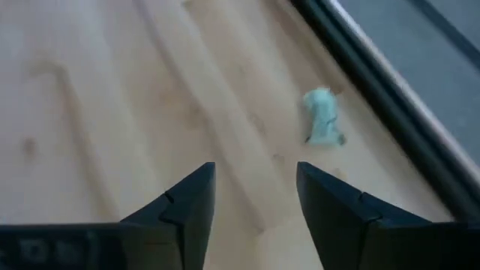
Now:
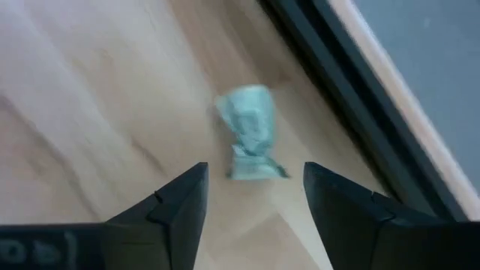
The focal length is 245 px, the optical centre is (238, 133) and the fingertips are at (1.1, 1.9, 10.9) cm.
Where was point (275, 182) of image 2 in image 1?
[335, 146]
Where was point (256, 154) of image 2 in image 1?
[327, 125]
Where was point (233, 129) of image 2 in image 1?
[313, 113]
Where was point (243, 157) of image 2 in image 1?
[319, 127]
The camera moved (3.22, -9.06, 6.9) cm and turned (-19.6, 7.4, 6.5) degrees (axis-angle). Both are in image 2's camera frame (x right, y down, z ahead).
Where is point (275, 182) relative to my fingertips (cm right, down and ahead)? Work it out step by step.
Same point in image 1: (335, 146)
Lens distortion: small
Corrected for the turn = (335, 146) rotated by (19.6, -7.4, -6.5) degrees = (300, 52)
Parallax in y = 52 - 182 = -130 px
Pixels from centre = 52 - 133 = -81 px
Depth = (focal length * move down - pixels from centre * move ahead) / parallax = (245 * (-9.06) - (-81) * 6.9) / (-130) = (-2219.7 - (-558.9)) / (-130) = -1660.8 / (-130) = 12.8 cm
Right of the camera = (x - centre x) * depth / focal length = (275 - 238) * 12.8 / 245 = 1.9 cm
Down from the camera = (y - centre y) * depth / focal length = (182 - 133) * 12.8 / 245 = 2.6 cm
From the fingertips = (right, down, depth) - fingertips = (1.9, 2.6, 12.8) - (1.1, 1.9, 10.9) = (0.8, 0.7, 1.9) cm
Between the fingers? no
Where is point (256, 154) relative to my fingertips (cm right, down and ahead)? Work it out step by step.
Same point in image 1: (327, 125)
Lens distortion: small
Corrected for the turn = (327, 125) rotated by (19.6, -7.4, -6.5) degrees = (291, 30)
Parallax in y = 30 - 154 = -124 px
Pixels from centre = 30 - 133 = -103 px
Depth = (focal length * move down - pixels from centre * move ahead) / parallax = (245 * (-9.06) - (-103) * 6.9) / (-124) = (-2219.7 - (-710.7)) / (-124) = -1509 / (-124) = 12.2 cm
Right of the camera = (x - centre x) * depth / focal length = (256 - 238) * 12.2 / 245 = 0.9 cm
Down from the camera = (y - centre y) * depth / focal length = (154 - 133) * 12.2 / 245 = 1.0 cm
From the fingertips = (right, down, depth) - fingertips = (0.9, 1.0, 12.2) - (1.1, 1.9, 10.9) = (-0.2, -0.9, 1.3) cm
Between the fingers? maybe
